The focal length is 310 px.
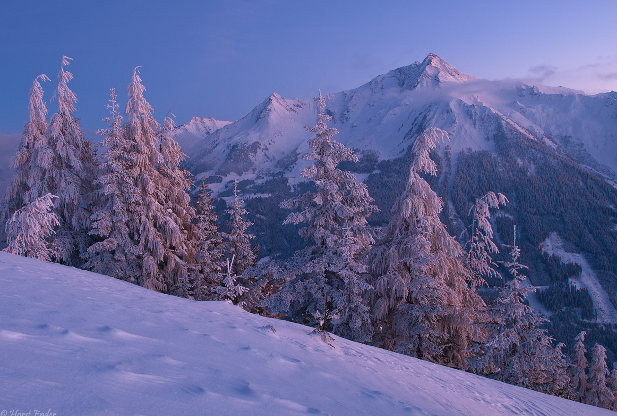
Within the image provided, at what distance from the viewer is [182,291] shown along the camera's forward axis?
1414 cm

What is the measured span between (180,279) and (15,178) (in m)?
8.45

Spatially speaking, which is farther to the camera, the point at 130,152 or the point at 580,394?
the point at 580,394

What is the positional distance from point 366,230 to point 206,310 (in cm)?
597

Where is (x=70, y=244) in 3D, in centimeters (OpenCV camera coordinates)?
(-1022, 157, 1355)

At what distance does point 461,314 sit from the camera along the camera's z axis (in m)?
10.4

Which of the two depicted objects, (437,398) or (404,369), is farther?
(404,369)

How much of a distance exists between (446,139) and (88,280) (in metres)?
12.3

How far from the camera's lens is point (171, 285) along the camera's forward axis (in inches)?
572

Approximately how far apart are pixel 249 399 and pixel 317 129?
30.2ft

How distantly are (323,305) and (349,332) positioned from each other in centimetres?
131

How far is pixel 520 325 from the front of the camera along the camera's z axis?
9.21 metres

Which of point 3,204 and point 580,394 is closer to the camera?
point 3,204

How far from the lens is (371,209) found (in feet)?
37.7

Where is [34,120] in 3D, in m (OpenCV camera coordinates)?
(-12.23, -3.90, 14.13)

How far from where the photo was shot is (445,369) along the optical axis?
736 cm

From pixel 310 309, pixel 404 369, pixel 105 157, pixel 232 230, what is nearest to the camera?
pixel 404 369

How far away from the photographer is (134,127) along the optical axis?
1340 centimetres

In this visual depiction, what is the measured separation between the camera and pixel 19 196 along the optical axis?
14.5m

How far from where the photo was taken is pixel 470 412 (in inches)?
188

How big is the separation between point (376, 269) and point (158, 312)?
7.99 metres

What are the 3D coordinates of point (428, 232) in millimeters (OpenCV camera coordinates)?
(4070, 839, 10557)

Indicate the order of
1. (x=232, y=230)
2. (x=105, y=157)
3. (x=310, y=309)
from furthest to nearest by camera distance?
(x=232, y=230) → (x=105, y=157) → (x=310, y=309)
